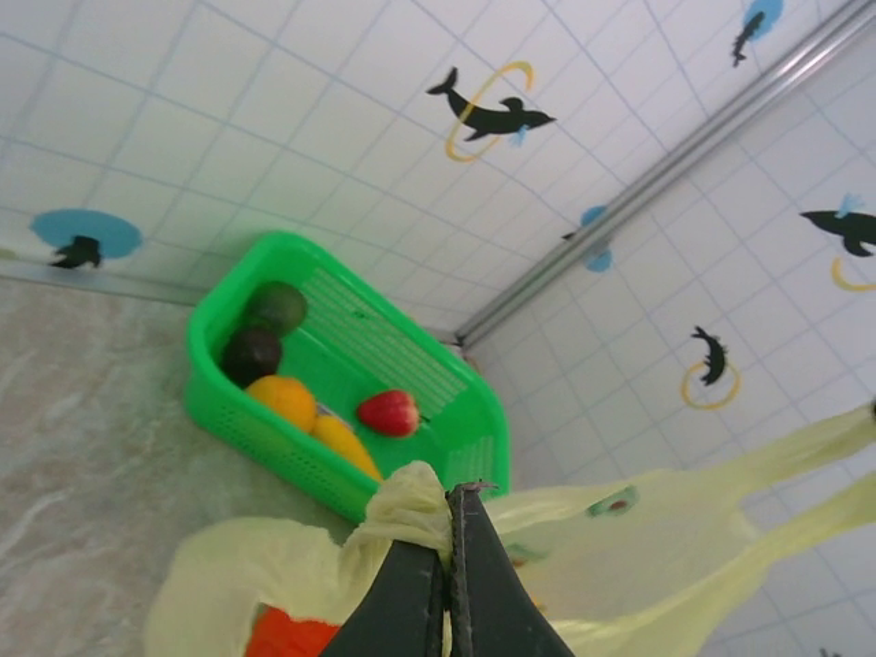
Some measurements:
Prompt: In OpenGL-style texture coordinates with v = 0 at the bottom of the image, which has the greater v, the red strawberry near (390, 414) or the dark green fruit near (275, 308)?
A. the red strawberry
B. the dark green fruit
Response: B

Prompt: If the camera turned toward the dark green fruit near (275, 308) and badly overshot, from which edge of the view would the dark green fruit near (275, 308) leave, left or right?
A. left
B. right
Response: B

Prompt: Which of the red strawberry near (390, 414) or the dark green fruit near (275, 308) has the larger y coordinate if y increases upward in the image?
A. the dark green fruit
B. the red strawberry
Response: A

